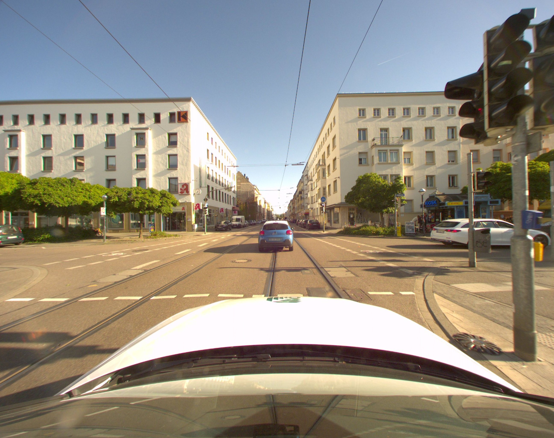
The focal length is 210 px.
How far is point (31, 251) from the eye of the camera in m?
13.2

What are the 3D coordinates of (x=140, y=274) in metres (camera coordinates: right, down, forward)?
(-4.26, 1.69, 6.28)

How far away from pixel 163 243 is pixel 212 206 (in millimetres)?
20784

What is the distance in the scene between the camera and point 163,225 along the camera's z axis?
28319 mm

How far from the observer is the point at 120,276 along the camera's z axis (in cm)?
607

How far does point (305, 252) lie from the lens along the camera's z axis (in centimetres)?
987

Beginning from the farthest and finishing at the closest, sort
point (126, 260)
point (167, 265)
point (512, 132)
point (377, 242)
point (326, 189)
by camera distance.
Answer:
point (326, 189) → point (377, 242) → point (126, 260) → point (167, 265) → point (512, 132)

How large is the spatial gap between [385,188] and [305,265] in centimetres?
1375

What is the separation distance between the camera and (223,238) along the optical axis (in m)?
17.7

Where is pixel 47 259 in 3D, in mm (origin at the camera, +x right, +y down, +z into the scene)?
(-10833, 1905, 9613)

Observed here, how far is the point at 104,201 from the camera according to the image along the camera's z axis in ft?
65.8

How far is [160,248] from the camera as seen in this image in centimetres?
1238

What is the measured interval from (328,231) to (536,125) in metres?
23.0

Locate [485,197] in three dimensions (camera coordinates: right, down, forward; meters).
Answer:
(16.80, -1.64, 17.00)

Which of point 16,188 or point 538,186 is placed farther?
point 16,188

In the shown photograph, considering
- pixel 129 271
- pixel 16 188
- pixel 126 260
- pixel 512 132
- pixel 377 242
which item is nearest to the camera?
pixel 512 132

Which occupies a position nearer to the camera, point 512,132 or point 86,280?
point 512,132

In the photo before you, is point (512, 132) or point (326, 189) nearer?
point (512, 132)

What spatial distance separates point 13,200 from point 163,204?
37.0ft

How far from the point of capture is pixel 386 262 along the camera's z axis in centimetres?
718

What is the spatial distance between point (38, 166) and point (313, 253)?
131ft

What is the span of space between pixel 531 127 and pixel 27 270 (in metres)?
13.0

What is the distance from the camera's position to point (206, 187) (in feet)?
101
